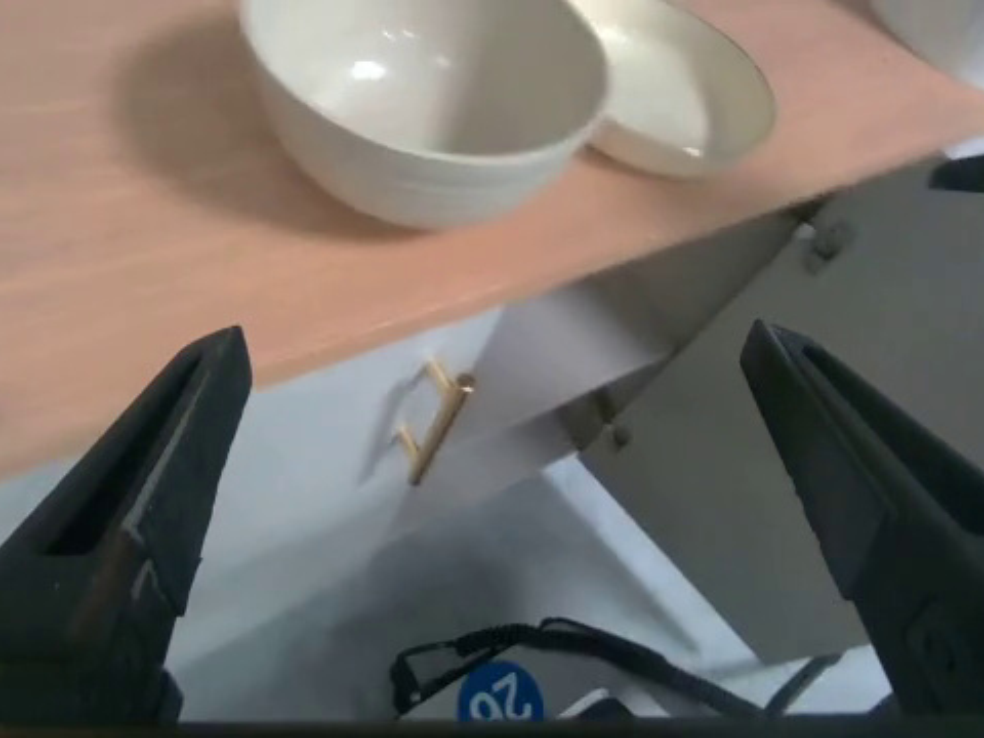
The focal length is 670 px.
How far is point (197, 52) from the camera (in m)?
0.289
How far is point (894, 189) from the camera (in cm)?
50.9
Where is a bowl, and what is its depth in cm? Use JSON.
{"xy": [437, 95], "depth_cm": 28.7}
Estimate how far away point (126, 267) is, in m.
0.227
